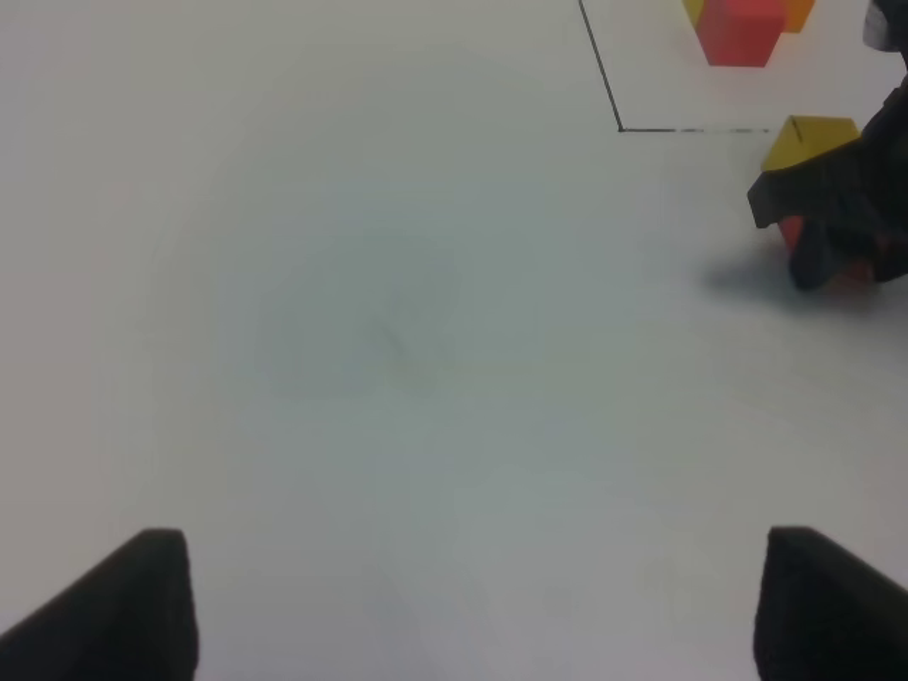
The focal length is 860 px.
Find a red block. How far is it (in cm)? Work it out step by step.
Position in the image: (739, 31)
Edge pixels: (698, 34), (781, 34)
Size in pixels = 781 − 698 = 83 px
True size ≈ 5.2 cm
Depth = focal length × true size / size in pixels = 860 × 5.2 / 83 = 53.9 cm
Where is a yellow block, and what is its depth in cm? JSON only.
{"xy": [805, 138], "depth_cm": 47.5}
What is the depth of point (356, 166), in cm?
48.3
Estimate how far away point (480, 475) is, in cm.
38.4
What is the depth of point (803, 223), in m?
0.435
